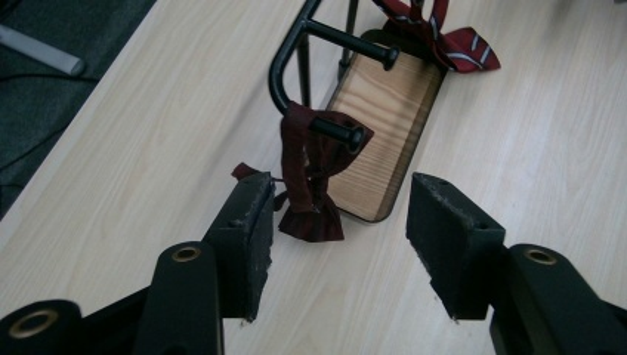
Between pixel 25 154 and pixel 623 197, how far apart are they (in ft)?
5.255

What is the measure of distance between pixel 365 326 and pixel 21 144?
1.449 metres

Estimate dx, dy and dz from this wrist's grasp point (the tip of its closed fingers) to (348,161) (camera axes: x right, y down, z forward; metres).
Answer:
(0.017, -0.020, 0.138)

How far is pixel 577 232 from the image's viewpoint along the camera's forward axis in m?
0.307

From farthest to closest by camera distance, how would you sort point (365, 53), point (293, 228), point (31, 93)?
point (31, 93) > point (293, 228) > point (365, 53)

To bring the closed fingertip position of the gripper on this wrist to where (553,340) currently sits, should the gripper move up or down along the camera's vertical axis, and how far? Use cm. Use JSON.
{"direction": "down", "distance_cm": 1.8}

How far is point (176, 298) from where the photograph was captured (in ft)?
0.186

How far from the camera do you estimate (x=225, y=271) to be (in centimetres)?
7.4

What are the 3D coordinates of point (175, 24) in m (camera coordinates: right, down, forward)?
(-0.175, -0.194, 0.403)

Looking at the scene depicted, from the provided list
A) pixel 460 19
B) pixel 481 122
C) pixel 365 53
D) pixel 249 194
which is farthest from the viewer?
pixel 460 19

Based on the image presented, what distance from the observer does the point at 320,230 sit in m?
0.291

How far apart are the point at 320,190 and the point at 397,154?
0.368 ft

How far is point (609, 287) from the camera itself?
0.961 ft

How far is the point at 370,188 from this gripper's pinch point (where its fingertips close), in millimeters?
214

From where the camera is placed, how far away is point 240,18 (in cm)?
39.9

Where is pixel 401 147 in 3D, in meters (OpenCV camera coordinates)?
(0.091, -0.031, 0.332)

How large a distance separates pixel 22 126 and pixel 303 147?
1.508 m

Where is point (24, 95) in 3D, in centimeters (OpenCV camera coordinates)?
(-111.4, -31.7, 122.7)

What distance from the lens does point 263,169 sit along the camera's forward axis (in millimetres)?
343

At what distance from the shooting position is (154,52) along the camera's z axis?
0.393 m

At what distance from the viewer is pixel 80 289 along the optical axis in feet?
1.054

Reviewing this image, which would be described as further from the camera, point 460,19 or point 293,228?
point 460,19

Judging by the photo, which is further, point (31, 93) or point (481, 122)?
point (31, 93)

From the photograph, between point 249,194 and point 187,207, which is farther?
point 187,207

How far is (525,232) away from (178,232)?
34.6 cm

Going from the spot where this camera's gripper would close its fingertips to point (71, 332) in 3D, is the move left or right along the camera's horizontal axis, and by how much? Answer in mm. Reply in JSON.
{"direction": "left", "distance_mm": 50}

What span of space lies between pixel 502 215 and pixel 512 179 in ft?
0.129
